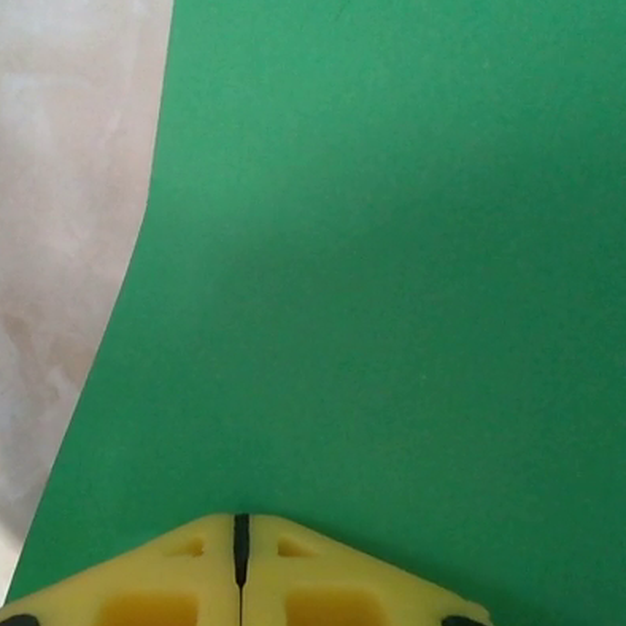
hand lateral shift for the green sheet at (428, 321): 2.0 centimeters right
